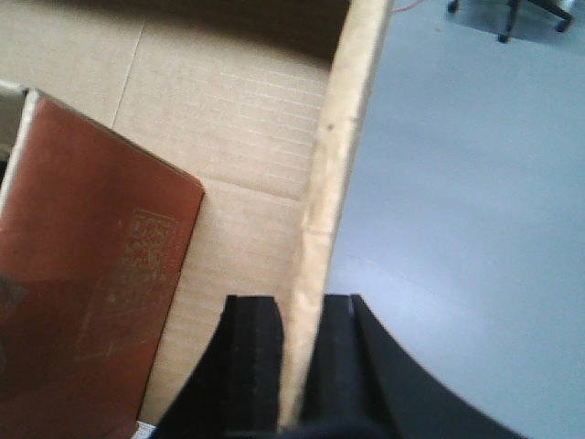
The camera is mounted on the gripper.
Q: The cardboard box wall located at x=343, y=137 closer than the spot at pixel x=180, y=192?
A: yes
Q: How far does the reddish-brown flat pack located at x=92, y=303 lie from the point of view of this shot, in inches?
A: Around 8 in.
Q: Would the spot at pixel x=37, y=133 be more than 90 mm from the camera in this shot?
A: yes
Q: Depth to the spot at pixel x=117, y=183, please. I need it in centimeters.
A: It's 20 cm away.
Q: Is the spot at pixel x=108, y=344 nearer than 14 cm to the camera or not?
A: no
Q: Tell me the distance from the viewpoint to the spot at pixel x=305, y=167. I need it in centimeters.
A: Approximately 27 cm.
